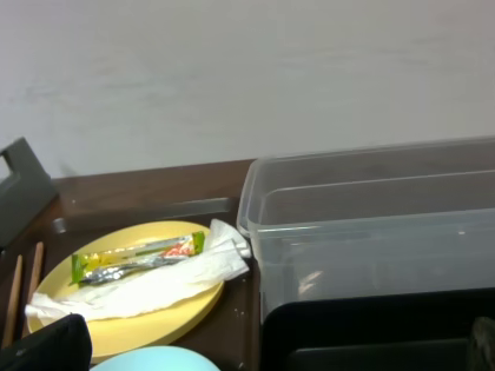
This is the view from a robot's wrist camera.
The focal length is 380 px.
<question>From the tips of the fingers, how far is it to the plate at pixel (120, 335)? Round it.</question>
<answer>Estimated at 11 inches.</answer>
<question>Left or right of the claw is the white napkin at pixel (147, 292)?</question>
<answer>Left, I think.</answer>
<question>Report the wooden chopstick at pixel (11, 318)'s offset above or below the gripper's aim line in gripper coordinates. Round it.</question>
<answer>The gripper should go 7 inches down.</answer>
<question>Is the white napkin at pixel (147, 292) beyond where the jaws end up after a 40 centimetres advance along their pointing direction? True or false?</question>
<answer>false</answer>
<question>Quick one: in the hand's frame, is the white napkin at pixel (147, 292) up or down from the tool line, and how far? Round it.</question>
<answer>Move 5 inches down.</answer>
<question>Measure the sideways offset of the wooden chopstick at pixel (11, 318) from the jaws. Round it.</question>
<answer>About 10 inches left.</answer>
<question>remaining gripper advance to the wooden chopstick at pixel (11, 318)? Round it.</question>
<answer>Still 8 inches.</answer>
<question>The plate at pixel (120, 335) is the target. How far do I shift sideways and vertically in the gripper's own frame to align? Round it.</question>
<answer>You'd move 5 inches left and 6 inches down.</answer>
